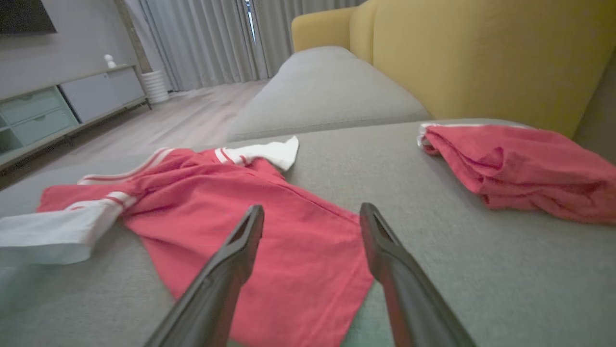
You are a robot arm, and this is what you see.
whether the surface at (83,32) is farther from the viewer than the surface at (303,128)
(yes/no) yes
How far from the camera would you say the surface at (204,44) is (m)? approx. 3.25 m
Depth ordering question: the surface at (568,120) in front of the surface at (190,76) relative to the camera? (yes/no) yes
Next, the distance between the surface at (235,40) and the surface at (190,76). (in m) approx. 0.87 m
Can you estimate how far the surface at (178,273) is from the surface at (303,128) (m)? approx. 0.47 m
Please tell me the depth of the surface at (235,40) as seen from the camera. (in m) approx. 3.21 m
